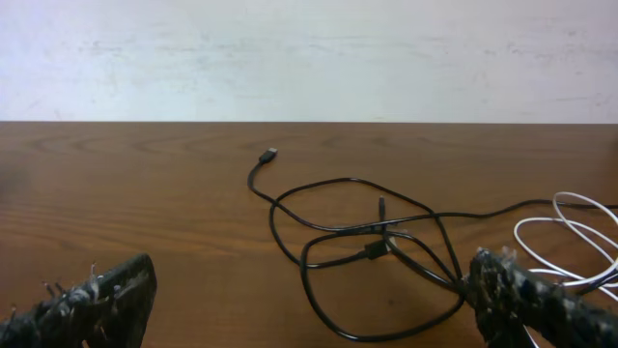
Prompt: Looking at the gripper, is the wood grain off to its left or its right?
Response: left

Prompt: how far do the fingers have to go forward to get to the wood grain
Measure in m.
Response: 0.306

